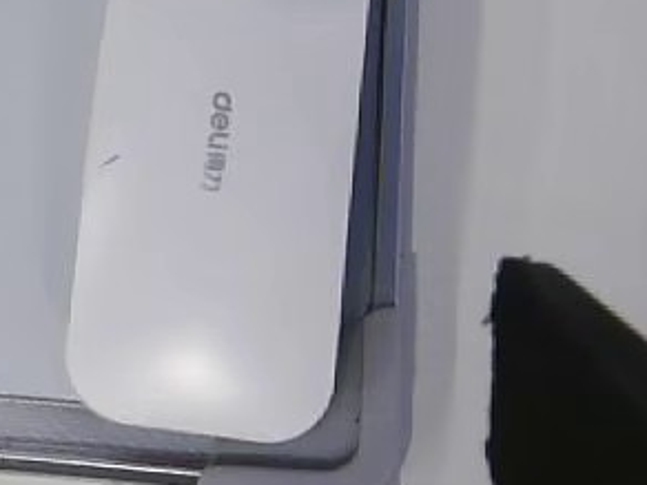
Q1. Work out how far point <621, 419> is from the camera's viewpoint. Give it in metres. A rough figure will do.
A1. 0.09 m.

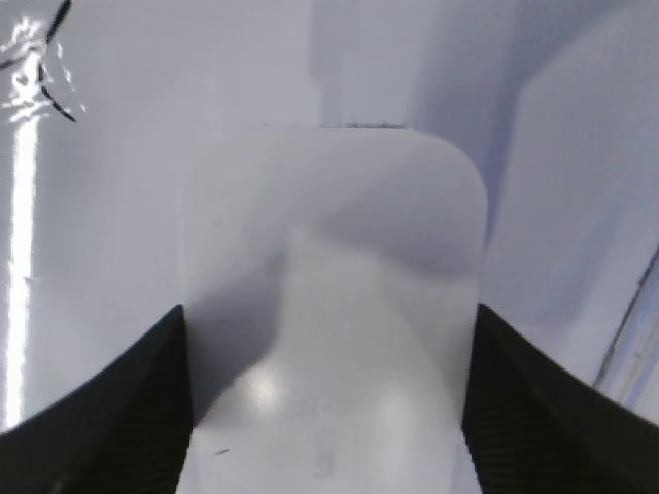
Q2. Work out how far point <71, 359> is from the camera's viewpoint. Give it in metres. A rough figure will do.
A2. 0.23 m.

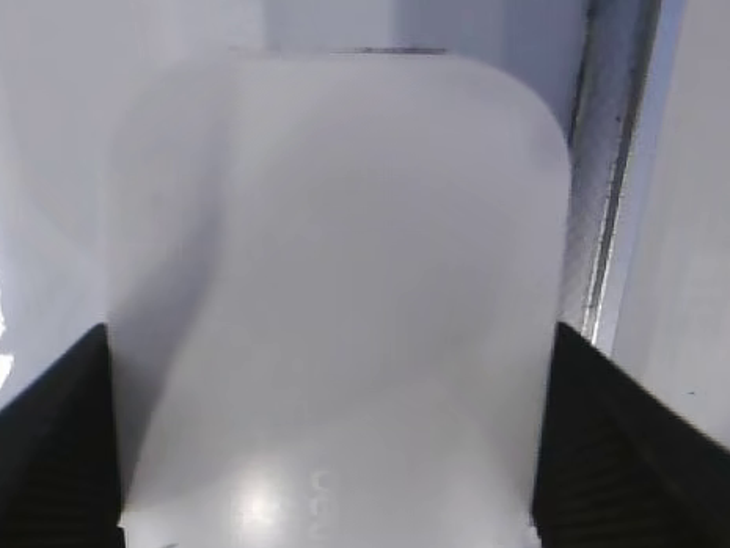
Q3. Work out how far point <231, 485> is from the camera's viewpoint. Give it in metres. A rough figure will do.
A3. 0.11 m.

